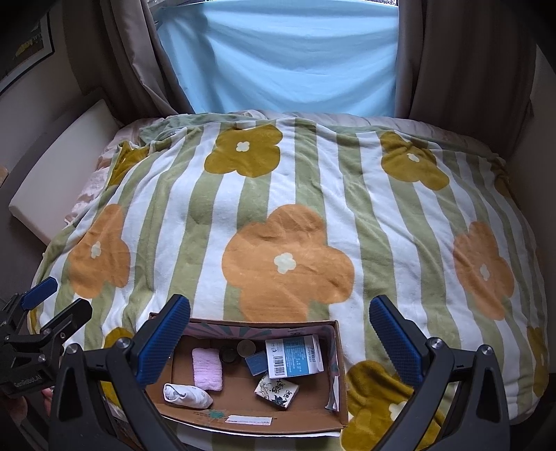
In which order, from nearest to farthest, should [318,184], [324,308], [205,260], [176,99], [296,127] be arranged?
[324,308]
[205,260]
[318,184]
[296,127]
[176,99]

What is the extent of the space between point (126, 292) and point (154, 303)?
105 millimetres

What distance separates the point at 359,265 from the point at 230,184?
374 millimetres

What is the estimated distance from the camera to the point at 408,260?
0.388 meters

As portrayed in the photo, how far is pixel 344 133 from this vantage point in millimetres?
627

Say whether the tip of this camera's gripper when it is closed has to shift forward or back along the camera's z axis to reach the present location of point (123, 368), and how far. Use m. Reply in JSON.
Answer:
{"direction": "back", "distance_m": 0.080}

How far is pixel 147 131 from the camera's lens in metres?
0.691

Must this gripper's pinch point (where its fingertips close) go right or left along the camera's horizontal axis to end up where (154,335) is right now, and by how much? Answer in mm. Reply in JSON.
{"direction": "left", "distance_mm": 51}

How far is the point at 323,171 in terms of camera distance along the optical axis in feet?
1.817

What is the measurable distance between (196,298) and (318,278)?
9.80 inches

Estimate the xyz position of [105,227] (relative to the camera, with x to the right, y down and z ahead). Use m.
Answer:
(-0.483, -0.020, 0.463)

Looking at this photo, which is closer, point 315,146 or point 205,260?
point 205,260

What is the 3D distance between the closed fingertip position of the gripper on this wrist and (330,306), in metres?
0.276

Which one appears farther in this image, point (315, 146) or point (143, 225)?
point (315, 146)

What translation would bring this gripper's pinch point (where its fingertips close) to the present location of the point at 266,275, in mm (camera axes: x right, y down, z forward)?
(-19, 44, 287)

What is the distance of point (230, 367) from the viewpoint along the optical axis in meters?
0.323

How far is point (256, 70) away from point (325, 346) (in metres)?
1.065

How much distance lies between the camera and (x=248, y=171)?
1.868ft

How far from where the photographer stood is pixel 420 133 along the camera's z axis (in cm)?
61.6

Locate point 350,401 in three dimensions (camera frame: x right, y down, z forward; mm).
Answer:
(129, 284, 263)

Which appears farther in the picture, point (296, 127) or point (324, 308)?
point (296, 127)

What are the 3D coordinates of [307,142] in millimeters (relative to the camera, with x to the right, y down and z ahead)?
(101, -293, 621)

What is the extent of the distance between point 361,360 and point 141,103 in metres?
1.226

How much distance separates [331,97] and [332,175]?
1.955 ft

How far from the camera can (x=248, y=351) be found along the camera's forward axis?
1.069 feet

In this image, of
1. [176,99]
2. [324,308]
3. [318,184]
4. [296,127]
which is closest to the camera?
[324,308]

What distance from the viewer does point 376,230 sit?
43.7 cm
